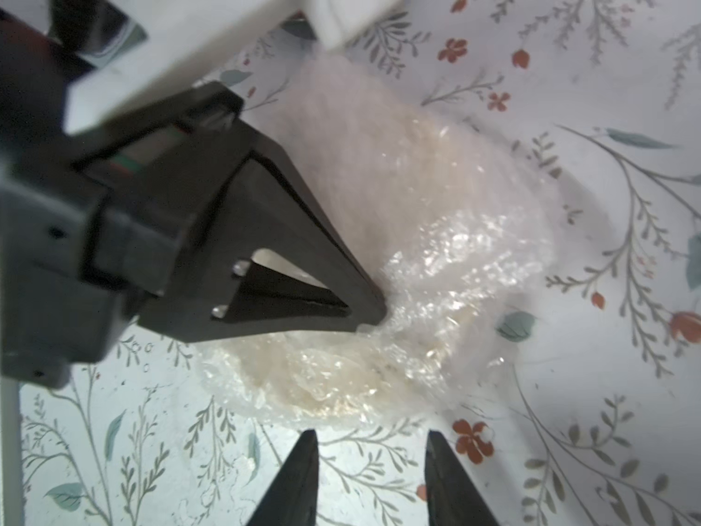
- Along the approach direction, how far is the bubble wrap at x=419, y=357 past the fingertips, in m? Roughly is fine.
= 0.04
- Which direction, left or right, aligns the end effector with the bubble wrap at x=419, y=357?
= right
